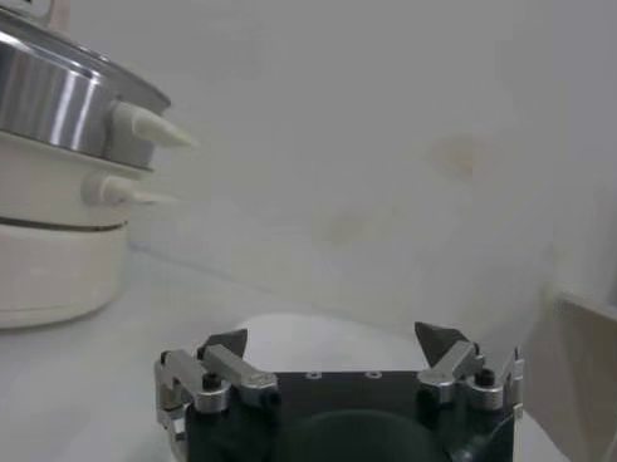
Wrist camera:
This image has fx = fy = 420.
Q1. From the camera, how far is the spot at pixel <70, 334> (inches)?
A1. 14.0

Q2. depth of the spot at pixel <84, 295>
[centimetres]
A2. 37.1

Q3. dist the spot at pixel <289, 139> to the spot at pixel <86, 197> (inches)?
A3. 16.4

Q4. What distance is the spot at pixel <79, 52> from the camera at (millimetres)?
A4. 303

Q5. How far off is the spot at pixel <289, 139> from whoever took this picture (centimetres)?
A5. 70.4

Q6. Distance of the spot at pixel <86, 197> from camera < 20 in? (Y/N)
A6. Y.

